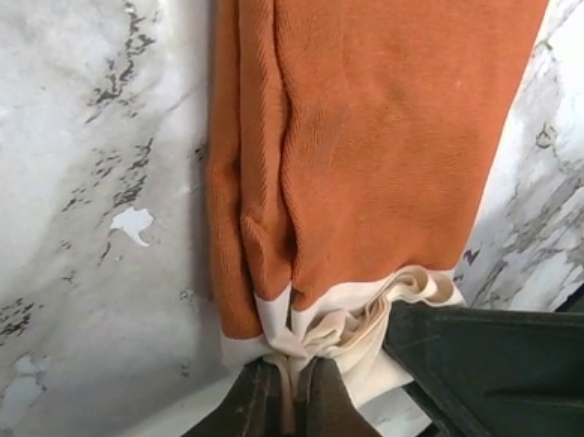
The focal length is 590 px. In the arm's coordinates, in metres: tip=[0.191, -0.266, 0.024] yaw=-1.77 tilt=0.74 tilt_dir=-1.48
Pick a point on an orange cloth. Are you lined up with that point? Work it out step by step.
Orange cloth: at (374, 45)
Going straight down, the gripper lands at: (265, 346)
Offset right in the picture ~ 0.028 m
Offset up in the picture ~ 0.073 m
Picture right, in the arm's axes = (cos(yaw), sin(yaw)) = (cos(-1.77), sin(-1.77)) = (-0.198, -0.980)
Picture up, in the arm's axes = (-sin(yaw), cos(yaw)) = (0.980, -0.198)
Move = offset right * picture right + offset up * picture up = 0.028 * (-0.198, -0.980) + 0.073 * (0.980, -0.198) = (0.066, -0.042) m
Goal = tip + move = (0.191, -0.266) + (0.066, -0.042) = (0.257, -0.308) m
Length of the move = sqrt(0.066**2 + (-0.042)**2) = 0.078 m
Lined up (within 0.02 m)? 0.078 >= 0.02, so no
